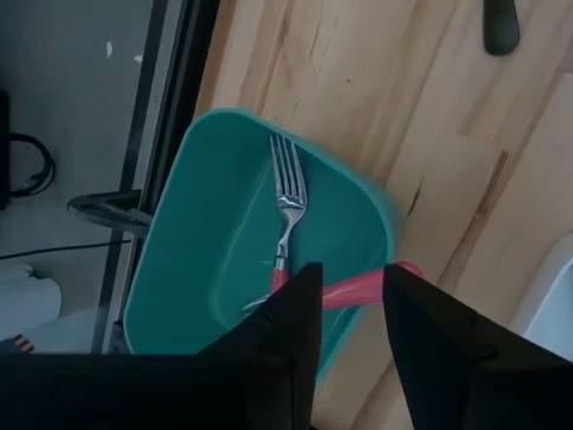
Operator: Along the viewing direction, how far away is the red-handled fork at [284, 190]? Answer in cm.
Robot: 29.5 centimeters
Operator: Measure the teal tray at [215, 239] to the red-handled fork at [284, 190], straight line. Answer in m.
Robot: 0.071 meters
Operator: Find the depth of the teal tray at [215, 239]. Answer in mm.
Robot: 317 millimeters
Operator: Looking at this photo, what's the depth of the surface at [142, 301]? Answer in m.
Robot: 0.295 meters
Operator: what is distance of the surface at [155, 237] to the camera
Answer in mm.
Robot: 274 millimeters
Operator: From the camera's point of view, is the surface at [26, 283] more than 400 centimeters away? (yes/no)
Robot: No
